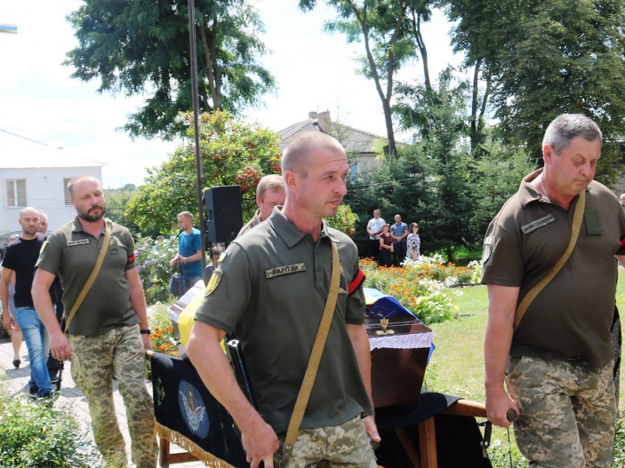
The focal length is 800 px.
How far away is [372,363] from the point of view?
4.39m

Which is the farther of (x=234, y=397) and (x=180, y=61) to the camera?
(x=180, y=61)

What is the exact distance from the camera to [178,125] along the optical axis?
34129 millimetres

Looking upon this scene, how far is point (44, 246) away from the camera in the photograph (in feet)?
19.5

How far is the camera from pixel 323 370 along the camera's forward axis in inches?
123

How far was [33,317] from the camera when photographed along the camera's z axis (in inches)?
381

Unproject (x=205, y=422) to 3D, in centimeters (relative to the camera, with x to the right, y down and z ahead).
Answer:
(-68, 121, 516)

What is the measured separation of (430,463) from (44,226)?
6367 millimetres

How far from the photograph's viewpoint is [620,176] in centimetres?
4185

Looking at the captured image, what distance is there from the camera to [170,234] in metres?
21.6

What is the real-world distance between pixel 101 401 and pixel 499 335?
3323mm

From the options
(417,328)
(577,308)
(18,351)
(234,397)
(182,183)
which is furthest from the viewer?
(182,183)

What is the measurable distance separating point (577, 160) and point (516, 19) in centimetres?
3769

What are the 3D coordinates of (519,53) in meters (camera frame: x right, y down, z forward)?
(9.69, -8.45, 37.10)

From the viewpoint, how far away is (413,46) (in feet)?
136

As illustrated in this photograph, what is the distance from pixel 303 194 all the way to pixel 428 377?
15.1ft

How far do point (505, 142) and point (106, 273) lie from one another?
34.8 metres

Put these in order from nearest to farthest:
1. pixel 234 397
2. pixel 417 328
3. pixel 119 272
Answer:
pixel 234 397 → pixel 417 328 → pixel 119 272

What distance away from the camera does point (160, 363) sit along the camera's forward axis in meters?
5.80

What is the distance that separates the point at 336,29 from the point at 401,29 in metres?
3.50

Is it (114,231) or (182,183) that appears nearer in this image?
(114,231)

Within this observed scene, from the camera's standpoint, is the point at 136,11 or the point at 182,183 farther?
the point at 136,11

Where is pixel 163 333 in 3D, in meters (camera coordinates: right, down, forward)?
(-1.81, 1.21, 9.86)
